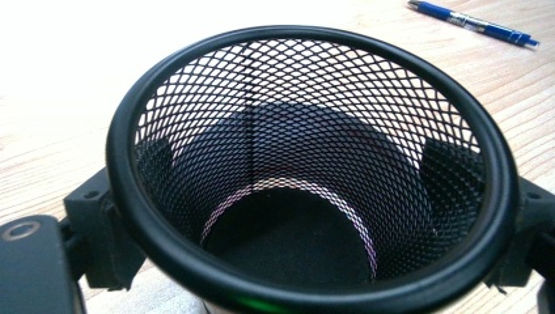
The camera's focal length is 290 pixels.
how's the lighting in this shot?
it's bright, with the upper left of the table washed out to nearly white.
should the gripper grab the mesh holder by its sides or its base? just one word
sides
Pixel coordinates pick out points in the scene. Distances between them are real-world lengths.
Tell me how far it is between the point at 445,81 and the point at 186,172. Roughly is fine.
10 cm
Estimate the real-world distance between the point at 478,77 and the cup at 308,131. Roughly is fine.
23 cm
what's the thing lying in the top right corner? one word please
pen
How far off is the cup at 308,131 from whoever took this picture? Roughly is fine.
13 cm
